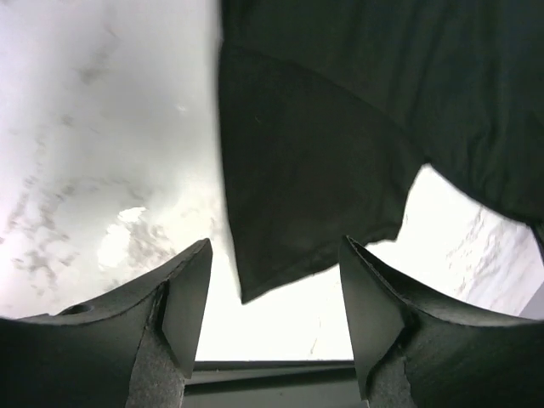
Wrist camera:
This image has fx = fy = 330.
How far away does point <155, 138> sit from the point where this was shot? Point <155, 138> sits about 0.148m away.
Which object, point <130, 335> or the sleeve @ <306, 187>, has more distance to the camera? My answer is the sleeve @ <306, 187>.
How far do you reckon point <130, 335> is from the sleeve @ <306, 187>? Best guess: 0.153m.
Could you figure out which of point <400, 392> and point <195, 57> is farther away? Probably point <195, 57>.
